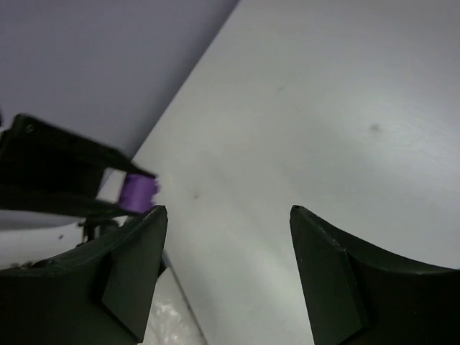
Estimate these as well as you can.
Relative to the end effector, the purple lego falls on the left.
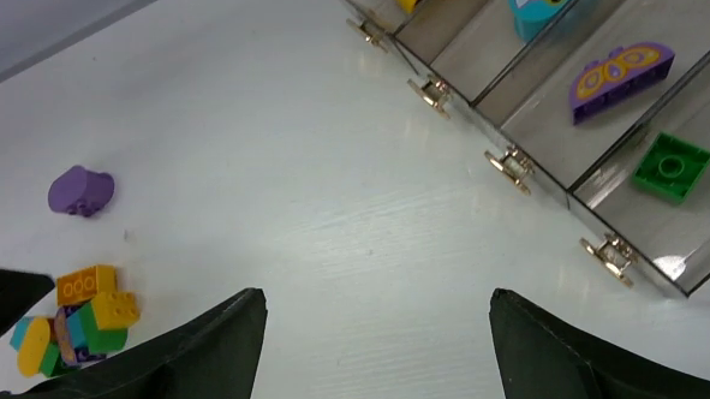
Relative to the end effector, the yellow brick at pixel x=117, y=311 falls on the left.
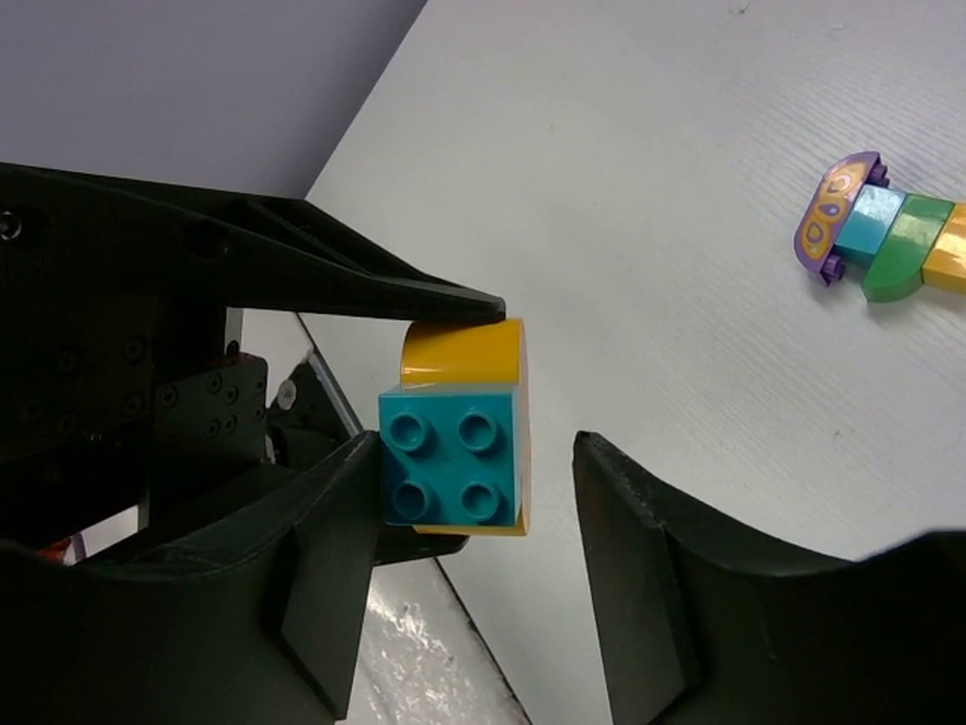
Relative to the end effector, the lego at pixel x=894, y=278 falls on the right.
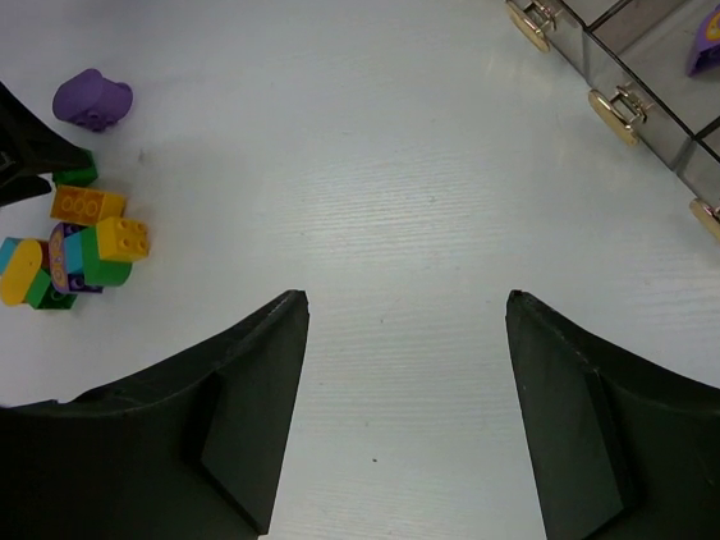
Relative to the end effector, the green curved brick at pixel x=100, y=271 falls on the left.
